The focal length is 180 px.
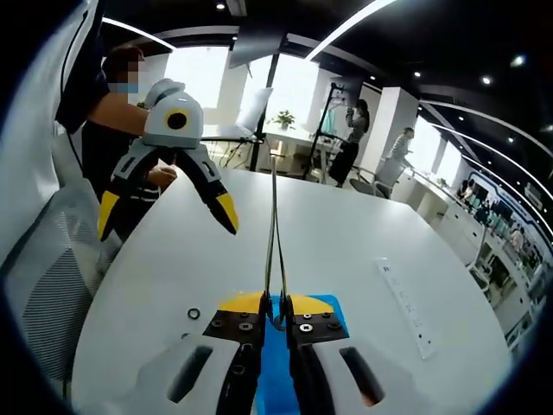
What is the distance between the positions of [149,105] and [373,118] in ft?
16.285

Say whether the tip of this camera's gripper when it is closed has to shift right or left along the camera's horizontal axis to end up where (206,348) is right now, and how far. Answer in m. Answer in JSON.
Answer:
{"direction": "left", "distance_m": 0.030}

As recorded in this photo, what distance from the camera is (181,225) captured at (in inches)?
14.38

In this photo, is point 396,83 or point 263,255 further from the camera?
point 396,83

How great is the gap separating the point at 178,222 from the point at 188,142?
0.234 m

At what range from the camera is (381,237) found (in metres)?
0.511

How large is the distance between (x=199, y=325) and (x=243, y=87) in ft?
14.885

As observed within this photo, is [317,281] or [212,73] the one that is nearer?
[317,281]

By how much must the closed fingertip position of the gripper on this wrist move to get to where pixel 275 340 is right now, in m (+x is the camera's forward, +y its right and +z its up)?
(0.082, -0.007, -0.116)

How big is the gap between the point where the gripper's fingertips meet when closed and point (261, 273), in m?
0.196

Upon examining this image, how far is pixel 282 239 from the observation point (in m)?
0.409

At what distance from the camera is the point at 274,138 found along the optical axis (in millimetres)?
2090

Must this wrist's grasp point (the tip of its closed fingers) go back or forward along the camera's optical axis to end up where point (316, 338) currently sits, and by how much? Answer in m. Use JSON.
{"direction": "back", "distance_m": 0.063}

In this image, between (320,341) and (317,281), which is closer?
(320,341)

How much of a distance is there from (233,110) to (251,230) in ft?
13.944

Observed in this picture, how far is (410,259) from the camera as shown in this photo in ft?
1.426

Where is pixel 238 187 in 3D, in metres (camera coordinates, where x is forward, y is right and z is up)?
(0.583, -0.125, 0.080)

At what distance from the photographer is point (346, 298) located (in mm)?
295

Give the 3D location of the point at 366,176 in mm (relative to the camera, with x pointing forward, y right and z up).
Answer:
(3301, 1788, 696)

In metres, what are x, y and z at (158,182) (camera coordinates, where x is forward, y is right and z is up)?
(0.754, -0.581, 0.141)

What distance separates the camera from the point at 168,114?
0.155 m

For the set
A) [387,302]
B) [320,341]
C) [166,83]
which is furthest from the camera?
[387,302]

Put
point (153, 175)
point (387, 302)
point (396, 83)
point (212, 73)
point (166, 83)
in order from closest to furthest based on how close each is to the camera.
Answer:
point (166, 83), point (387, 302), point (153, 175), point (396, 83), point (212, 73)

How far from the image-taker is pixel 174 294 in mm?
229

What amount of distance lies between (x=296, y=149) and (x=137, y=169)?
2834mm

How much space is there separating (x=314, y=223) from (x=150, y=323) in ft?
1.457

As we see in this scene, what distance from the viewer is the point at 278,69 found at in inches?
128.56
